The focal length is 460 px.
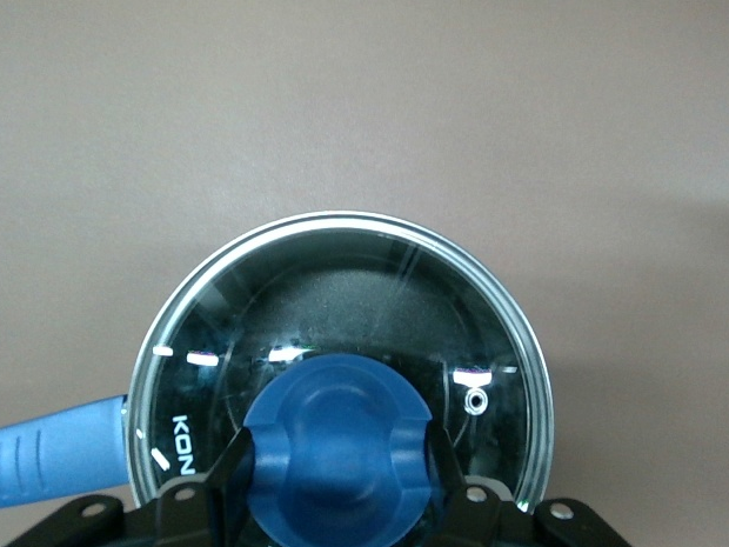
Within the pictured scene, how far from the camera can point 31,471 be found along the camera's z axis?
0.605ft

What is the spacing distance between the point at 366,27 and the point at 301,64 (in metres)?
0.046

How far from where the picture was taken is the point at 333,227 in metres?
0.185

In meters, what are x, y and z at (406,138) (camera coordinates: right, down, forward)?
(0.025, -0.082, 0.278)

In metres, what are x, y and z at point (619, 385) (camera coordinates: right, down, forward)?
(0.158, 0.069, 0.278)

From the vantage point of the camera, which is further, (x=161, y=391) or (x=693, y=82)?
(x=693, y=82)

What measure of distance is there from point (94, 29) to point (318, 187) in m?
0.164

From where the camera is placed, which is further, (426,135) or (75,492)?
(426,135)

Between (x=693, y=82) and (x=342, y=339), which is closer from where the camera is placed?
(x=342, y=339)

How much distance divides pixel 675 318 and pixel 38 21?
428mm

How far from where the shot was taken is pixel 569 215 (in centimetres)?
27.9

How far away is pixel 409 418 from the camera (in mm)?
146

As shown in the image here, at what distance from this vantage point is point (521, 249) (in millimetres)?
278

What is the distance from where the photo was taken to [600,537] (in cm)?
9.5

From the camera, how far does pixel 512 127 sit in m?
0.279

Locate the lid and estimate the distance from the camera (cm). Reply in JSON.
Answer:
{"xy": [345, 291], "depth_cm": 19.5}

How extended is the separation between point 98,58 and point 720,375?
1.409 ft

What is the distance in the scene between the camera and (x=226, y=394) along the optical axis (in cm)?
18.3
